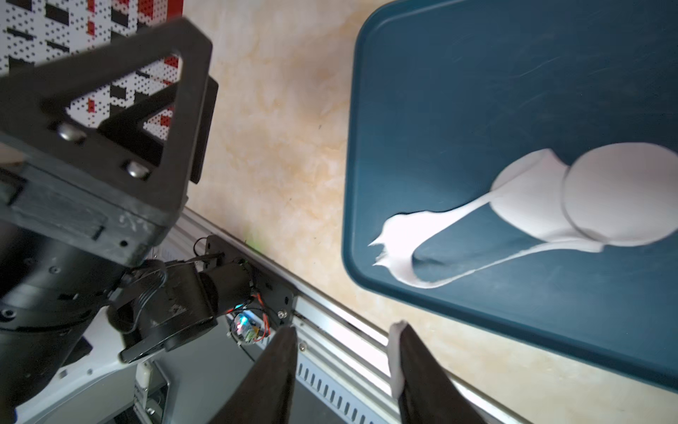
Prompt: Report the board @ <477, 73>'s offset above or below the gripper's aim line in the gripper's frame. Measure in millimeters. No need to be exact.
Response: up: 93

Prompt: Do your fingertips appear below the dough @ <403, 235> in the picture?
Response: yes

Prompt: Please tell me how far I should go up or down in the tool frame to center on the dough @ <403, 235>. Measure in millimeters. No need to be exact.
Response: down: 43

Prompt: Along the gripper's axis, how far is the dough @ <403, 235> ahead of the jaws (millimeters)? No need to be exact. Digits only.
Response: 143

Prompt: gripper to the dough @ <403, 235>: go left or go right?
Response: right

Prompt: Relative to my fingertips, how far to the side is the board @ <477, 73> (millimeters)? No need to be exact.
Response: right: 115

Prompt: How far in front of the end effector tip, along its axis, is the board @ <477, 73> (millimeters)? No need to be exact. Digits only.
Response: 169

